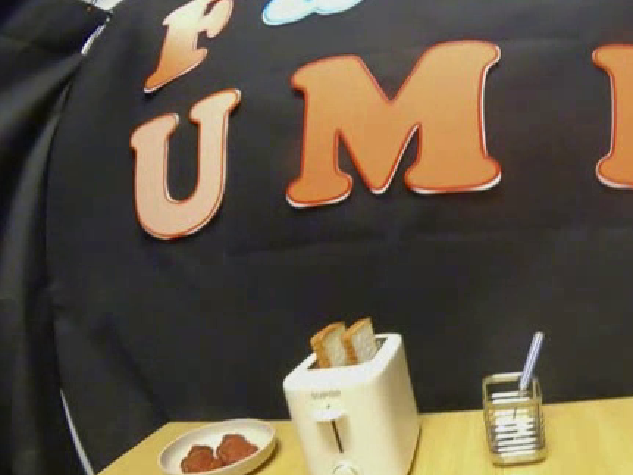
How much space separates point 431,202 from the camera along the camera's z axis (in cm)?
74.4

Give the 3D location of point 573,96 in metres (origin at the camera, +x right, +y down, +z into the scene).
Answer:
(0.367, -0.280, 0.673)

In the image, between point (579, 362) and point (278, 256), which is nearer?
point (579, 362)

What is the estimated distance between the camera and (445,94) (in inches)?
29.58

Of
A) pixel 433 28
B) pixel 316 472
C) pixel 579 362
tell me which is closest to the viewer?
pixel 316 472

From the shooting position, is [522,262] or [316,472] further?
[522,262]

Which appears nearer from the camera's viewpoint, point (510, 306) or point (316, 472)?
point (316, 472)

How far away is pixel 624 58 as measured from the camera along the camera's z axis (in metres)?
0.647

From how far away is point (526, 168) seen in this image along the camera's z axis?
0.689 metres

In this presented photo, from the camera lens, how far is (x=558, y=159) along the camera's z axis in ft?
2.201

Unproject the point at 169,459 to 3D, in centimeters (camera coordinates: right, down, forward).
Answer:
(-26.4, 34.2, 65.8)

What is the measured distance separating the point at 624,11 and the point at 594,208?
1.460ft

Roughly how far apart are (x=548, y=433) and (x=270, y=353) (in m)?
0.515

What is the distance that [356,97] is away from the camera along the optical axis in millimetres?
818

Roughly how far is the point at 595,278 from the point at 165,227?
841 mm

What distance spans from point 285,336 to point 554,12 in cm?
79.2

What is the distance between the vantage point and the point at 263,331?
874mm

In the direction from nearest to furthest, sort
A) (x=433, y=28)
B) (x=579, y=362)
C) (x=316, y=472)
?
(x=316, y=472), (x=579, y=362), (x=433, y=28)

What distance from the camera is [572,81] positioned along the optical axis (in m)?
0.677

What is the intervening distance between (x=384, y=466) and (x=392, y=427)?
52 mm

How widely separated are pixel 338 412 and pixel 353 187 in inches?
17.42

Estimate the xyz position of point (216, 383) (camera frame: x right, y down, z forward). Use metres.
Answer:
(-0.218, 0.302, 0.926)

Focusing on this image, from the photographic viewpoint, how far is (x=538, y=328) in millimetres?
665
